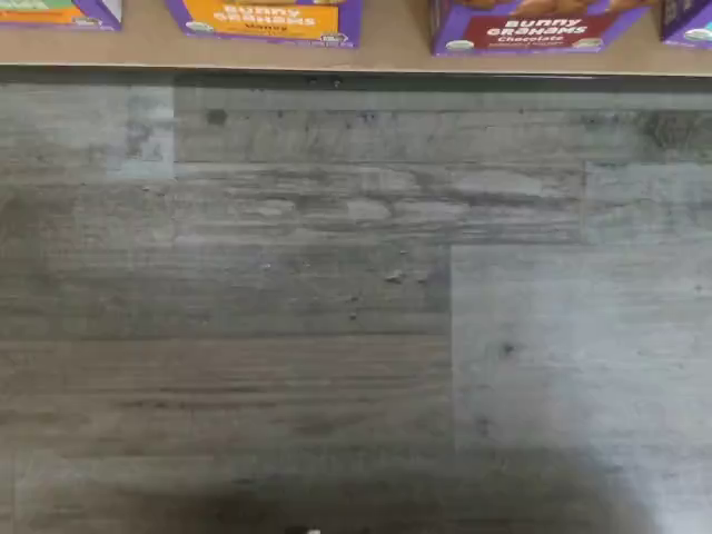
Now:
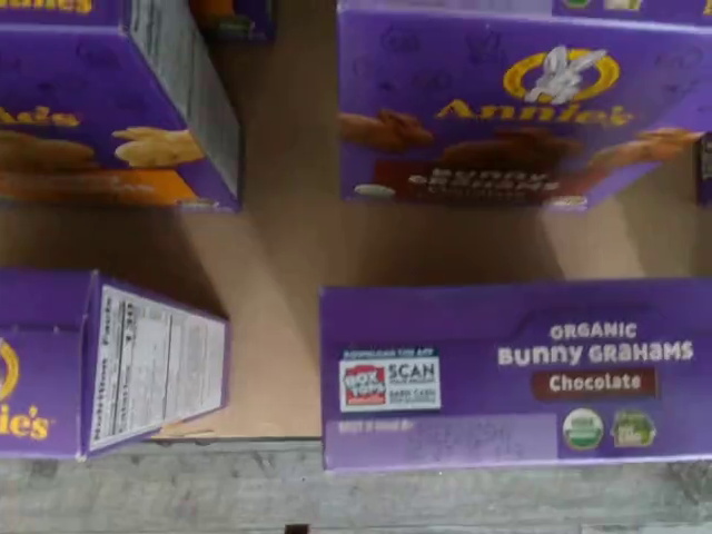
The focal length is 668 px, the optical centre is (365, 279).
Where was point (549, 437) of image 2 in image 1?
out of view
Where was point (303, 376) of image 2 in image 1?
[407, 30]
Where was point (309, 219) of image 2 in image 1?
out of view
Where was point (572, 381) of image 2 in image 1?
out of view
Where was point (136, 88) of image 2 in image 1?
out of view
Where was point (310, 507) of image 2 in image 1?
[401, 149]
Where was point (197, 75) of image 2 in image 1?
out of view
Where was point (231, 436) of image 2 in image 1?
[360, 70]
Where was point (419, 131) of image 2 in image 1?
out of view
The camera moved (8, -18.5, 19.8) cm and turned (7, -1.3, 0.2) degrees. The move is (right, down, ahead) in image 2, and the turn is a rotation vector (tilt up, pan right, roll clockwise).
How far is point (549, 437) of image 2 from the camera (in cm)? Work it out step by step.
Same point in image 1: out of view, so can't triangulate
Depth by eye ~ 16.4 cm
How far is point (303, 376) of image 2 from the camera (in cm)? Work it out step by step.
Same point in image 1: (407, 30)
Lens distortion: small
Corrected for the turn = (407, 30) rotated by (-7, 1.3, -0.2) degrees = (420, 119)
Shift in y = 119 - 376 = -257 px
Pixels from centre = 119 - 279 = -160 px
Depth = (focal length * move down - pixels from centre * move ahead) / shift = (668 * (-18.5) - (-160) * 19.8) / (-257) = (-12358 - (-3168)) / (-257) = -9190 / (-257) = 35.8 cm
